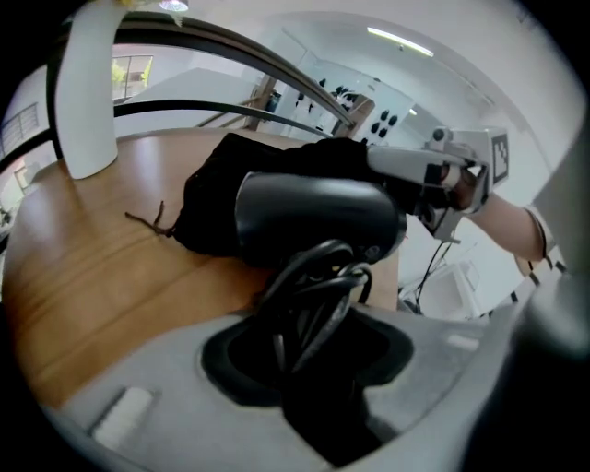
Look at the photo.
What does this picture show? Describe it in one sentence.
A fisheye view from a gripper shows a dark hair dryer with a bundled cord next to a black drawstring bag over a wooden table, with a person's arm working another gripper device on the right.

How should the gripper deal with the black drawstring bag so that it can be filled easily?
Hold the bag by the rim of its opening and keep it spread wide while the item is slid in.

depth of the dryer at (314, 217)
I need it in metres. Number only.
0.097

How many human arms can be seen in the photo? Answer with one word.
One

